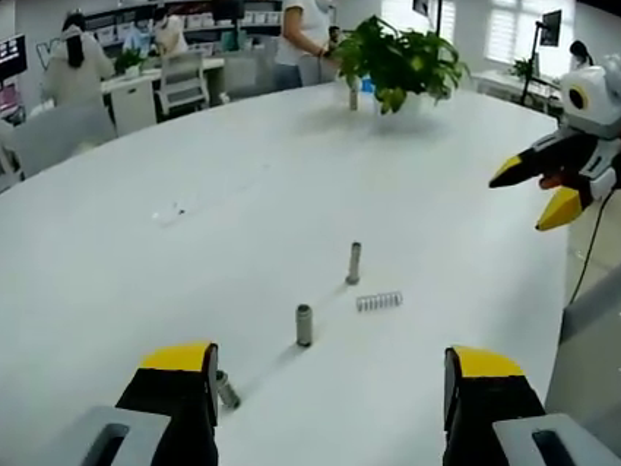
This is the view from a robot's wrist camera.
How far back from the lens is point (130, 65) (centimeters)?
262.1 cm
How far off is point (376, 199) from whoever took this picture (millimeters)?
535 mm
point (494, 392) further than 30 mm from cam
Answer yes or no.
yes
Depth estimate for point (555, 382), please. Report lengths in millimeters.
253 mm
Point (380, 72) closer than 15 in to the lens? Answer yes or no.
no
